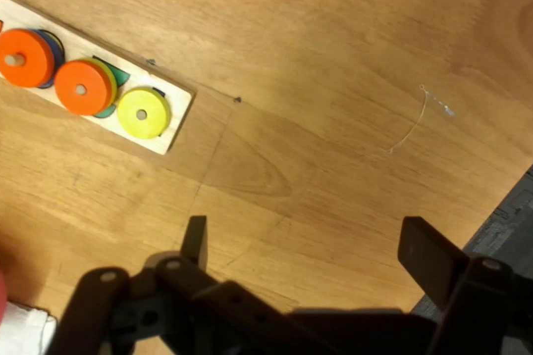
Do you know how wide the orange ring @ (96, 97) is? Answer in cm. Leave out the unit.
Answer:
3.7
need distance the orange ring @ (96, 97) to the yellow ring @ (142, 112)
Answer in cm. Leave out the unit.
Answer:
3.2
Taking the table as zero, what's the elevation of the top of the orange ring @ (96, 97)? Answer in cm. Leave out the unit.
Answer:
3.0
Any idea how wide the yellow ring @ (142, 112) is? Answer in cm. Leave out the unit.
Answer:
3.7
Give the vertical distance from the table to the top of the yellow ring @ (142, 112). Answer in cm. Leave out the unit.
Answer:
2.2
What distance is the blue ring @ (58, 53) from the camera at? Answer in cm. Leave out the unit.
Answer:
24.9
